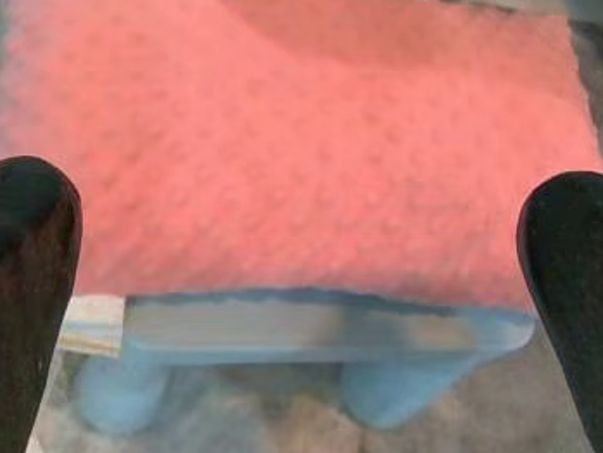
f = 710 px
depth of the pillow at pixel (291,128) = 40.6 centimeters
the spot at (4,249) distance from lens = 7.3 centimeters
farther from viewpoint the spot at (403,289) vs the spot at (31,177) = The spot at (403,289)
range to the spot at (113,261) = 38.5 centimeters
estimated 3D distance, the spot at (501,291) to the pillow at pixel (291,128) = 16.9 centimeters
range to the spot at (7,346) = 7.4 centimeters
